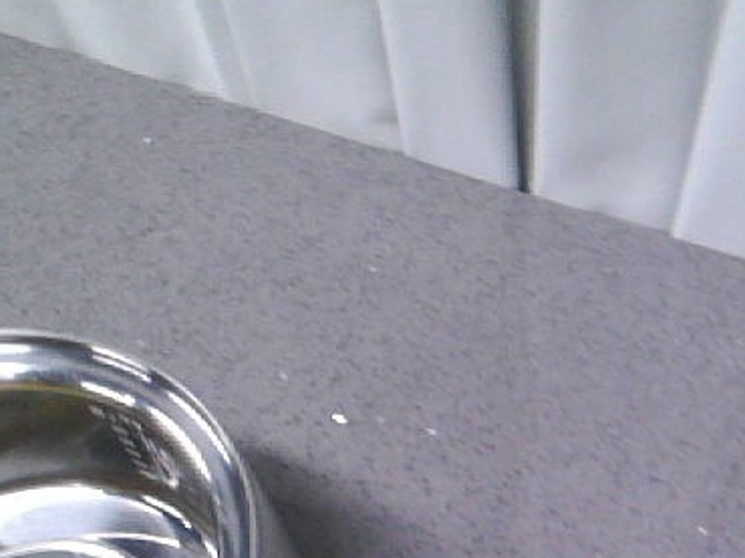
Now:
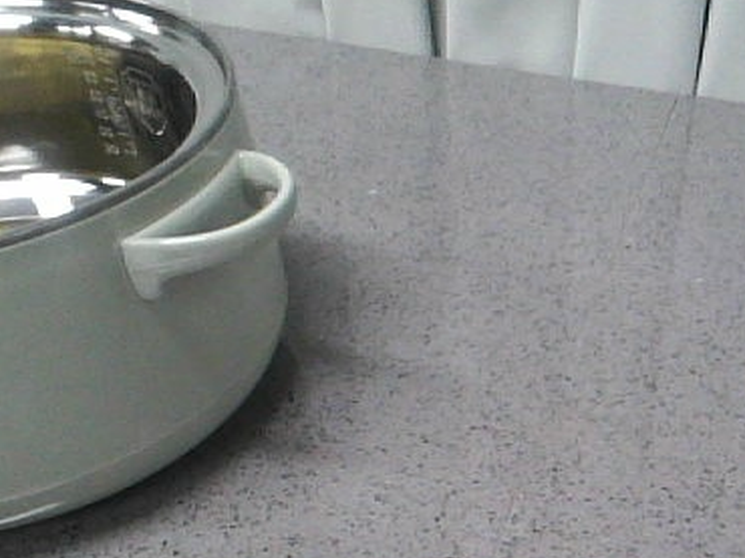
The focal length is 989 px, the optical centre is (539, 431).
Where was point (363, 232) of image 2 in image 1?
[418, 502]
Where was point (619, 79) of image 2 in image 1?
[724, 244]
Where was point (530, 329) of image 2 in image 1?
out of view
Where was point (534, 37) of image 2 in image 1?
[633, 189]
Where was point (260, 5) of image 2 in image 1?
[331, 110]
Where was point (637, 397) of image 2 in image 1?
out of view
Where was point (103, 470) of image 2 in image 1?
out of view
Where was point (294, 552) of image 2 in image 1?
out of view
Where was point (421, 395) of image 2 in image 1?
out of view
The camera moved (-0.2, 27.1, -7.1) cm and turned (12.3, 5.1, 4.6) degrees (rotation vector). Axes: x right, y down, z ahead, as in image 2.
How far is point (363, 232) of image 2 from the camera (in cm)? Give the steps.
Match in image 1: (418, 502)
Lens distortion: small
With the camera's turn undone = (418, 502) rotated by (-12.3, -5.1, -4.6) degrees = (336, 739)
Parallax in y = 739 - 232 = 507 px
Pixels from centre = 739 - 431 = 308 px
Depth = (focal length · move down - pixels from centre · move ahead) / parallax = (989 · 27.1 - 308 · (-7.1)) / 507 = (26801.9 - (-2186.8)) / 507 = 28988.7 / 507 = 57.2 cm
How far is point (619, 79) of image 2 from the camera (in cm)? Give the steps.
Match in image 1: (724, 244)
Lens distortion: small
With the camera's turn undone = (724, 244) rotated by (-12.3, -5.1, -4.6) degrees = (625, 449)
Parallax in y = 449 - 79 = 370 px
Pixels from centre = 449 - 431 = 18 px
Depth = (focal length · move down - pixels from centre · move ahead) / parallax = (989 · 27.1 - 18 · (-7.1)) / 370 = (26801.9 - (-127.8)) / 370 = 26929.7 / 370 = 72.8 cm
